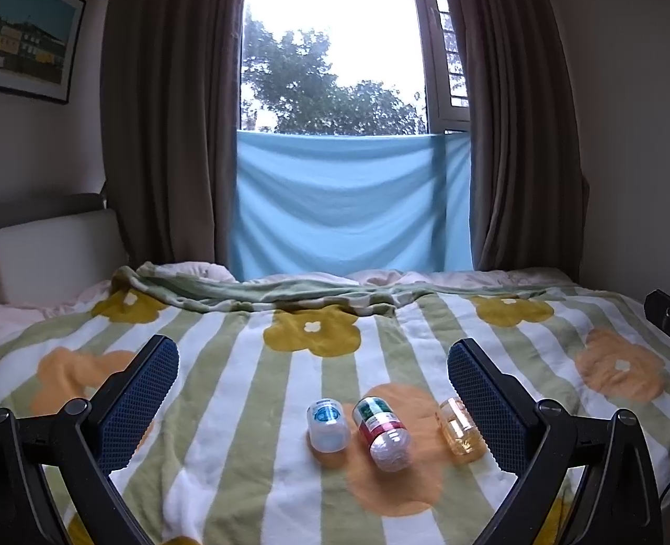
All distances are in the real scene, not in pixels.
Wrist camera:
[request] Find the distance between the spot at pixel (150, 113) and the spot at pixel (522, 131).
[reply] Around 161.1 cm
[request] Report the depth value at the spot at pixel (150, 113).
[reply] Around 108.3 cm
[request] Give me the range from the camera to the spot at pixel (522, 131).
[reply] Around 113.1 cm
[request] Is the spot at pixel (424, 73) further back in the scene than the spot at pixel (358, 383)? Yes or no?
[reply] Yes
[request] Using depth, how far is the spot at pixel (358, 383) from the spot at pixel (114, 108)?
[reply] Around 146.2 cm
[request] How distant is the spot at pixel (424, 73) from the spot at pixel (406, 246)?
[reply] Around 85.4 cm
[request] Range to the spot at pixel (233, 293)?
[reply] Around 95.9 cm
